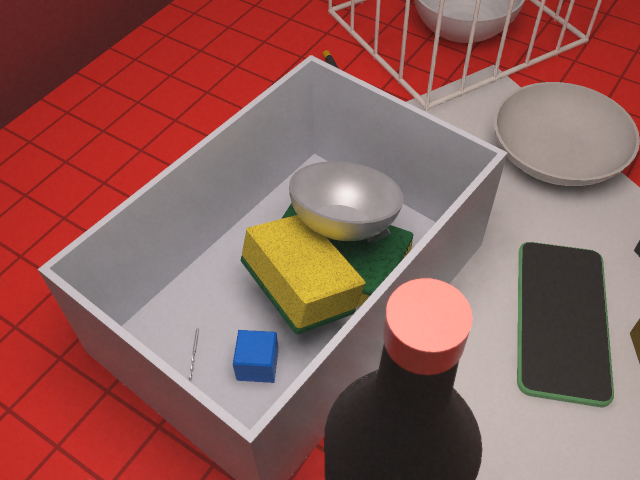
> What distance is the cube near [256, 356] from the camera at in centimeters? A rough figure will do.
53 cm
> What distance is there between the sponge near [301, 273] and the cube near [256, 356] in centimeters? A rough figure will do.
7 cm
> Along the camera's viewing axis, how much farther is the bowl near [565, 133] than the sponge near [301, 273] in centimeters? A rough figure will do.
20 cm
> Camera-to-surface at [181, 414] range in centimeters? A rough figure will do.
48 cm
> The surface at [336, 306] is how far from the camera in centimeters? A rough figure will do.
52 cm
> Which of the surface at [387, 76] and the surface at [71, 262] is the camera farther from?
the surface at [387, 76]
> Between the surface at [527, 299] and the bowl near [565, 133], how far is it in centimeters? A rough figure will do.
22 cm
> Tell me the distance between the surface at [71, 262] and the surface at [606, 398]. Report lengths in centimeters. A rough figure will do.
42 cm
